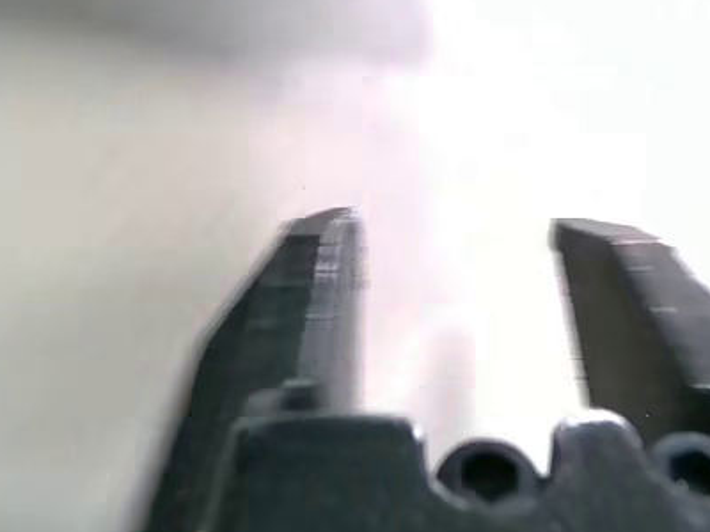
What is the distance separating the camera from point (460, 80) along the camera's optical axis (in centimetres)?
17.9

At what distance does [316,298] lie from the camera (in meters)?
0.08

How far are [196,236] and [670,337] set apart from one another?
73 millimetres

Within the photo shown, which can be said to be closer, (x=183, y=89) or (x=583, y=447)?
(x=583, y=447)

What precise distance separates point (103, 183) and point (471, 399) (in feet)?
0.28

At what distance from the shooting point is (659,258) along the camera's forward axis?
82mm

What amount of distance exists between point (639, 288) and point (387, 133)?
0.09 meters

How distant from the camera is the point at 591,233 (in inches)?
3.70

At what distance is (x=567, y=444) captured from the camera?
64mm

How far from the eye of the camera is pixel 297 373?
0.07 metres

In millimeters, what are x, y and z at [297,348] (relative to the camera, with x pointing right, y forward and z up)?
(-6, 72, -8)

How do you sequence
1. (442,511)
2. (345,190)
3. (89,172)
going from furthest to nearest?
1. (345,190)
2. (89,172)
3. (442,511)

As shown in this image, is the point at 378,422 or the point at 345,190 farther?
the point at 345,190

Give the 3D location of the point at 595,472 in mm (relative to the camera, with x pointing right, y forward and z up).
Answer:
(21, 61, -18)

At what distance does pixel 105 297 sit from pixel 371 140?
0.07 m

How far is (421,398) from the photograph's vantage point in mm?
140

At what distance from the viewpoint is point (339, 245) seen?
0.297ft

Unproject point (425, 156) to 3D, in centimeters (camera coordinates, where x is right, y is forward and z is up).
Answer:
(1.6, 16.1, 2.5)

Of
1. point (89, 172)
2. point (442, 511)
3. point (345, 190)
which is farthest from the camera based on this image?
point (345, 190)

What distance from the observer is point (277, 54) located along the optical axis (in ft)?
0.44

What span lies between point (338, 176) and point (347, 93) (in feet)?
0.07

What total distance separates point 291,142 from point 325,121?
11mm
